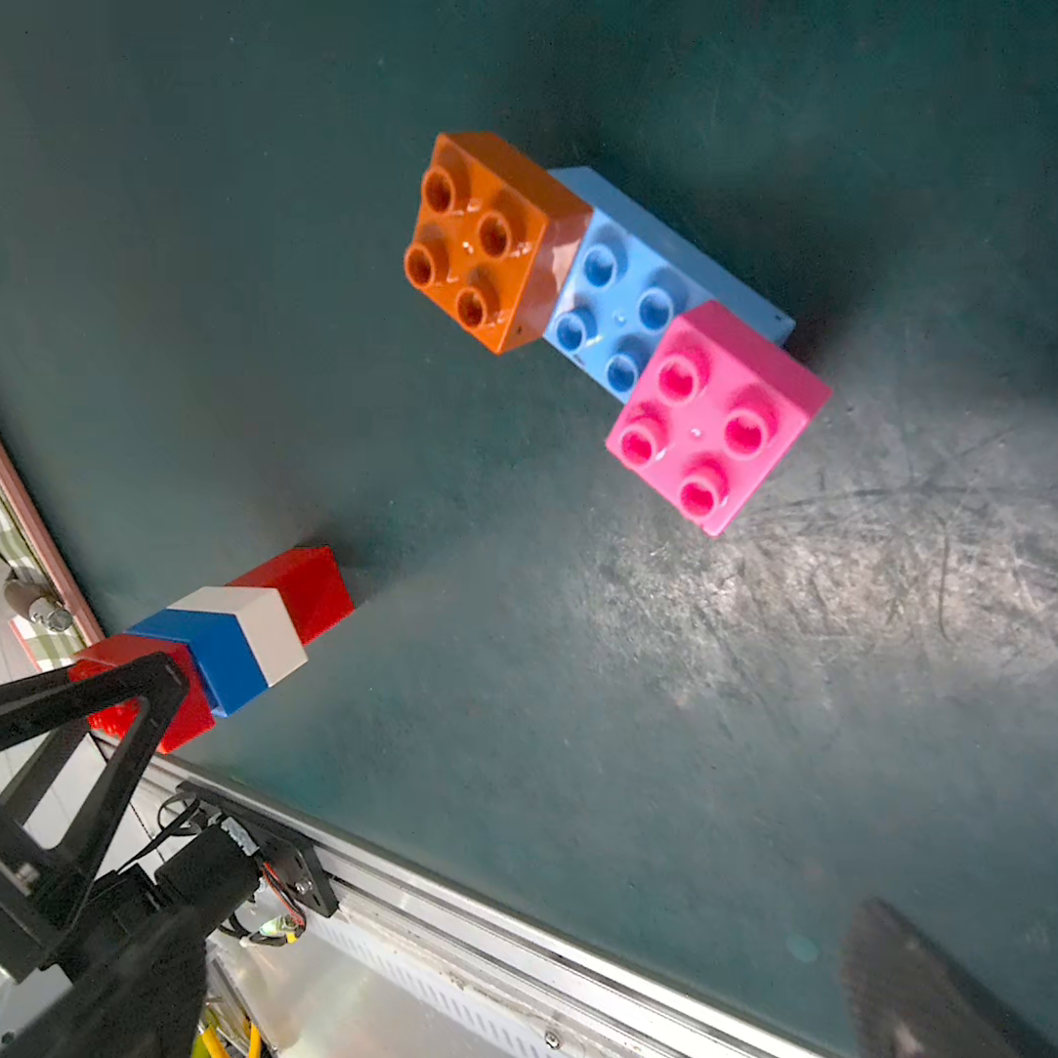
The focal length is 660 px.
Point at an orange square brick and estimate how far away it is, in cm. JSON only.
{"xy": [503, 222], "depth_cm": 13.7}
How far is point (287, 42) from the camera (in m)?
0.203
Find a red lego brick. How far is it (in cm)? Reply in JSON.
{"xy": [308, 579], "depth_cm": 28.8}
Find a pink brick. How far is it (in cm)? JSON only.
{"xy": [724, 401], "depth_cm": 13.0}
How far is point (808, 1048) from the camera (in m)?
0.250
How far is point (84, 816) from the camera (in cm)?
20.6
